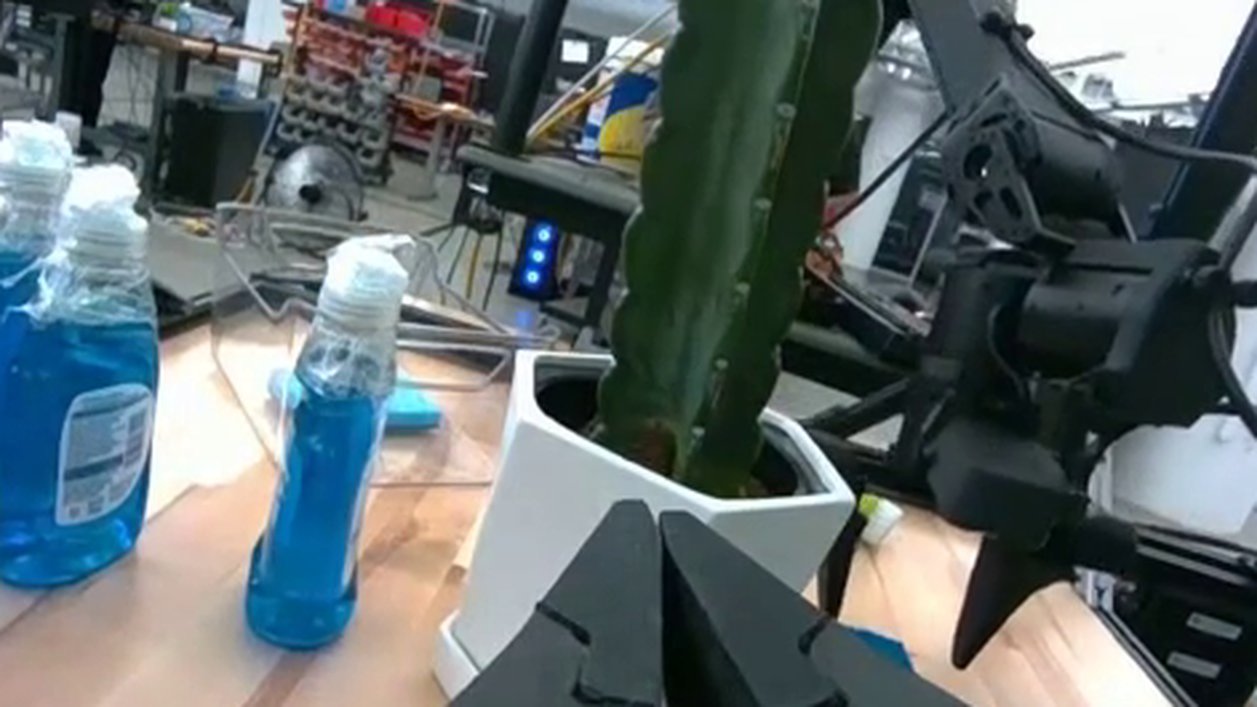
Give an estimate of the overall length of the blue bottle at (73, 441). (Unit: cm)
17.3 centimetres

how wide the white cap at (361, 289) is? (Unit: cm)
3.0 centimetres

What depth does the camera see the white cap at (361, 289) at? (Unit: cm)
32.2 centimetres

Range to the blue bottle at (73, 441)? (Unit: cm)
34.3 centimetres

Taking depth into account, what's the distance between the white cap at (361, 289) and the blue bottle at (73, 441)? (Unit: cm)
13.6 centimetres

